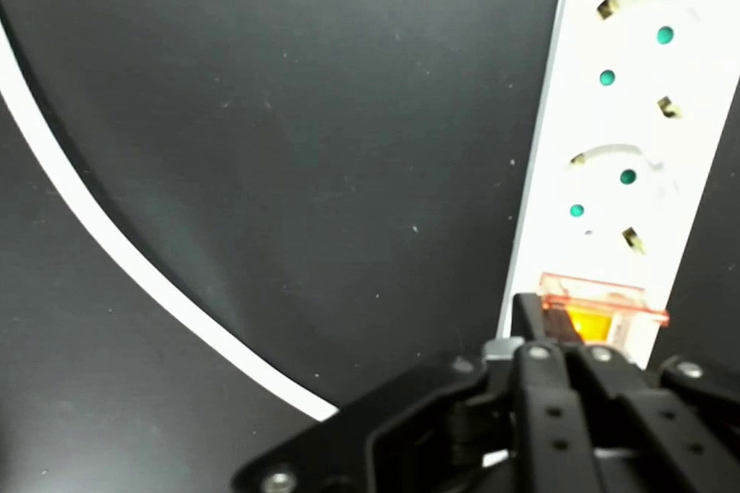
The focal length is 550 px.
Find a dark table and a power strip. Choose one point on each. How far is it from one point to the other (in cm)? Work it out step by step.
Dark table: pixel (348, 164), depth ≈ 20.8 cm
Power strip: pixel (624, 135), depth ≈ 17.1 cm
Gap across the image ≈ 9.3 cm
Depth gap = 20.8 − 17.1 = 3.7 cm
Distance = √(gap across the image² + depth gap²) = √(9.3² + 3.7²) = 10.0 cm
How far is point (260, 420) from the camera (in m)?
0.262
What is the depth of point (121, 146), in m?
0.217
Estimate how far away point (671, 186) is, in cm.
17.5
